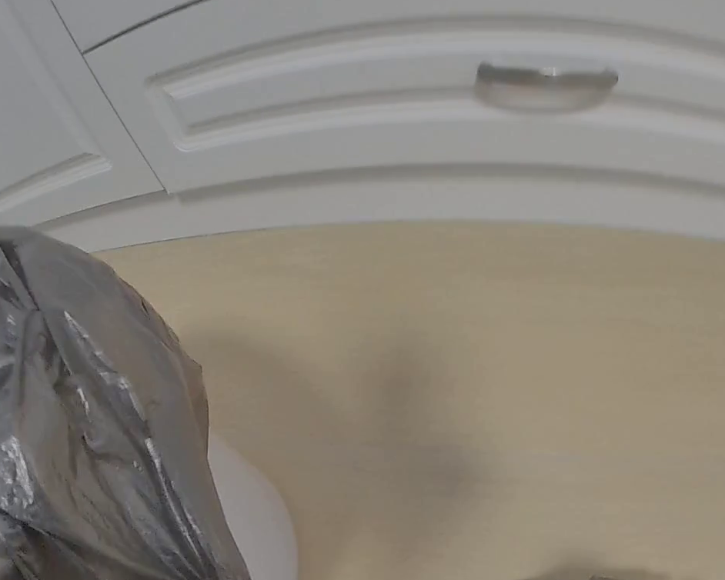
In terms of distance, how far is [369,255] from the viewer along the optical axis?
431mm

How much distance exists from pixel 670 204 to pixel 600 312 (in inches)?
5.80

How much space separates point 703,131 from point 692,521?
1.059 feet

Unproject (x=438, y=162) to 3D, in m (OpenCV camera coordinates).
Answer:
(0.070, -0.122, 0.379)

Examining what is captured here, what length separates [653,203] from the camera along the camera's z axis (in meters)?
0.351

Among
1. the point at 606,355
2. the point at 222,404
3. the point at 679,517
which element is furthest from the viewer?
the point at 222,404

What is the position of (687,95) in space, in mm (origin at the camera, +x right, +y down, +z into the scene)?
(255, -176, 260)

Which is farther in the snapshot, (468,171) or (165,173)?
(165,173)

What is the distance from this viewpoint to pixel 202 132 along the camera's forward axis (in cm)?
39.3

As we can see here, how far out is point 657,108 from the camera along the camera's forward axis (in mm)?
278

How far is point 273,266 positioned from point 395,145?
0.187 metres

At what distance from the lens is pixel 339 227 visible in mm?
471

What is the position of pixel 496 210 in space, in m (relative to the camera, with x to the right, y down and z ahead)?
(0.139, -0.087, 0.414)

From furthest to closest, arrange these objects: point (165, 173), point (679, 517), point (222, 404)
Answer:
1. point (165, 173)
2. point (222, 404)
3. point (679, 517)

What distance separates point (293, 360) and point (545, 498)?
245mm

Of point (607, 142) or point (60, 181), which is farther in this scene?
point (60, 181)

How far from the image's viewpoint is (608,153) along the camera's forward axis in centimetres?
32.5

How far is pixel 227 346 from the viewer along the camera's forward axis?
0.395m

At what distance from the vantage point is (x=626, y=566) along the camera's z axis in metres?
0.191

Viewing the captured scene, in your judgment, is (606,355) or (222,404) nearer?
(606,355)

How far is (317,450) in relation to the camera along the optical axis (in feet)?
0.989

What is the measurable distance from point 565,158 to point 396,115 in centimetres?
15.5

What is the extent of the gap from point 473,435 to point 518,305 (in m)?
0.134
